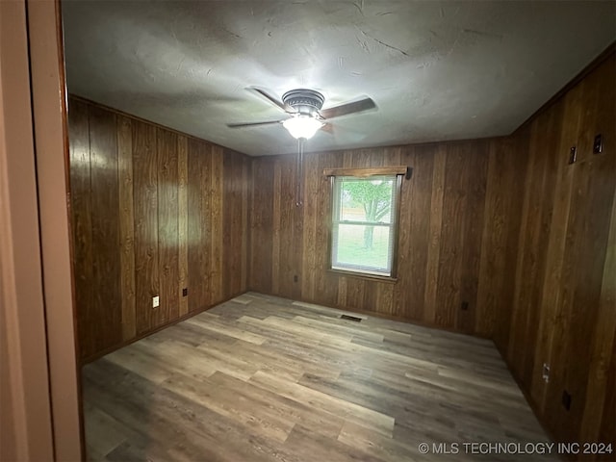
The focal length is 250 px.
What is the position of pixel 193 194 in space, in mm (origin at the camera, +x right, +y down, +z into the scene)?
(-1473, -466, 3215)

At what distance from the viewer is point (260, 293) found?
4.28 m

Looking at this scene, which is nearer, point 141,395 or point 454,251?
point 141,395

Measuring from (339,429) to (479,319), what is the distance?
2266mm

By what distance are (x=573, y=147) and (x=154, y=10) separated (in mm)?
2545

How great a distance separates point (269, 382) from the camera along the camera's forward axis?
2.08m

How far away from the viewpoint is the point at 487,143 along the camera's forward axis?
2838 mm

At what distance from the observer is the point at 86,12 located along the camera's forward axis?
111cm

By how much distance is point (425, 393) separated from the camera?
2008 mm

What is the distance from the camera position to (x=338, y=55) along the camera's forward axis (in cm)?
137

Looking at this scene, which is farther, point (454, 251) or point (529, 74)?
point (454, 251)

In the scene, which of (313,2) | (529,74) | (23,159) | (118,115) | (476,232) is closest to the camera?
(23,159)

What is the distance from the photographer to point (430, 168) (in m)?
3.09

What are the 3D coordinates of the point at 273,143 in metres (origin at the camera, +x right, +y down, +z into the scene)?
(-0.46, -1.16, 3.32)

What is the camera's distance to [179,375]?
2137 mm

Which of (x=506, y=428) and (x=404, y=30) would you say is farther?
(x=506, y=428)

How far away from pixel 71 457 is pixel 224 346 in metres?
2.28

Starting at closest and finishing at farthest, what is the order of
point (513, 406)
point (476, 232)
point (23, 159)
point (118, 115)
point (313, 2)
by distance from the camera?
point (23, 159) → point (313, 2) → point (513, 406) → point (118, 115) → point (476, 232)

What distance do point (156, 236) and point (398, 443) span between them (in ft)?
9.53

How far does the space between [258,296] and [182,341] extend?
152 cm

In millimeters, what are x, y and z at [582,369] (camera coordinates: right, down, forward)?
(1530, 769, 1386)

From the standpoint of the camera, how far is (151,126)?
266cm

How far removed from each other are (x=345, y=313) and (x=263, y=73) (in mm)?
3050
